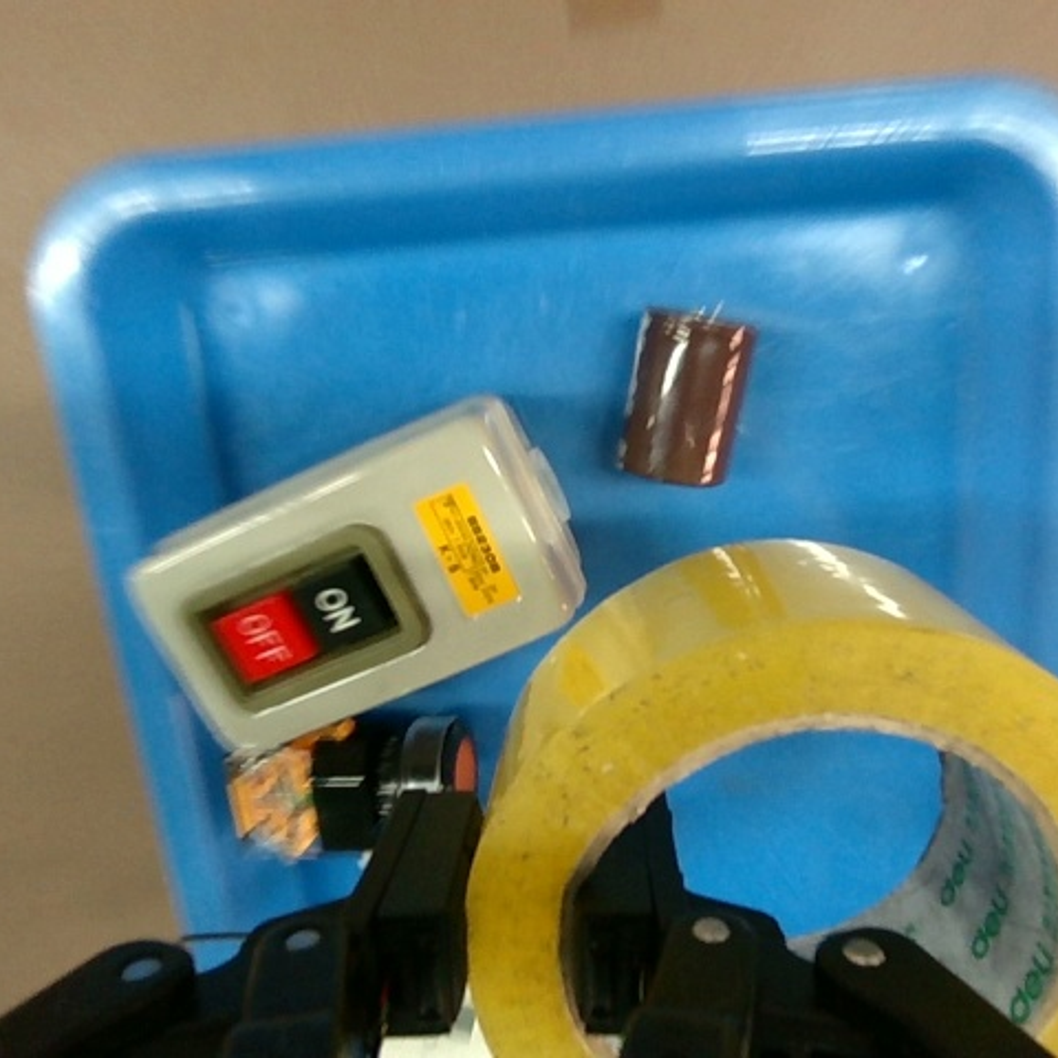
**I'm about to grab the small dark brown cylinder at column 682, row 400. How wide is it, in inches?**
1.1 in

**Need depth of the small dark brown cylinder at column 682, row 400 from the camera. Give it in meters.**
0.215 m

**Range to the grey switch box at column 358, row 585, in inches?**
7.9 in

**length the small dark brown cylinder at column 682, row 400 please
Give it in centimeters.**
4.4 cm

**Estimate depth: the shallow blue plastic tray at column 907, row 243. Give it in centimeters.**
22.5 cm

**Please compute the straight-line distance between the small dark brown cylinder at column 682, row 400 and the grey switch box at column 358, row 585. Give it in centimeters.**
9.1 cm

